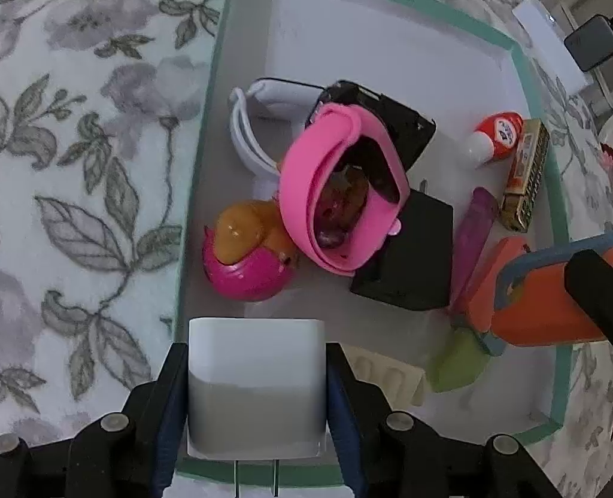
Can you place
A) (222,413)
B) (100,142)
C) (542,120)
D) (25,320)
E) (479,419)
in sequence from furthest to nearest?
(542,120) > (479,419) > (100,142) > (25,320) > (222,413)

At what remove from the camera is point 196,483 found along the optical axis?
14.2 cm

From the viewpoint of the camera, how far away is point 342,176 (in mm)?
149

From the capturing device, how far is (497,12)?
29.8 centimetres

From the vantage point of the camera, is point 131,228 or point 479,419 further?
point 479,419

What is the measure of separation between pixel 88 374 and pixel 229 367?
3.66 inches

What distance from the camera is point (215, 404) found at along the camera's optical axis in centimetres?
9.0

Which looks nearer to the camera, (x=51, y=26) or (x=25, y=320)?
(x=25, y=320)

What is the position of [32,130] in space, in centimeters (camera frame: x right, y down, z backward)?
(-14.5, -6.7, -15.1)

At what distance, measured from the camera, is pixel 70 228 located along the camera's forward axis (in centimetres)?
15.0

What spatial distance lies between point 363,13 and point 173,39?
5.35 inches

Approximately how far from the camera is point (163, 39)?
0.183m

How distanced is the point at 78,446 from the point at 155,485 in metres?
0.018

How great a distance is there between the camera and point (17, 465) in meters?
0.047

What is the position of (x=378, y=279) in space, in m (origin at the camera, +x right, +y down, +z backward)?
(0.031, 0.013, -0.157)

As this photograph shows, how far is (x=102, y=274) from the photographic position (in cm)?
15.1

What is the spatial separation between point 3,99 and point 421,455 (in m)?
0.253
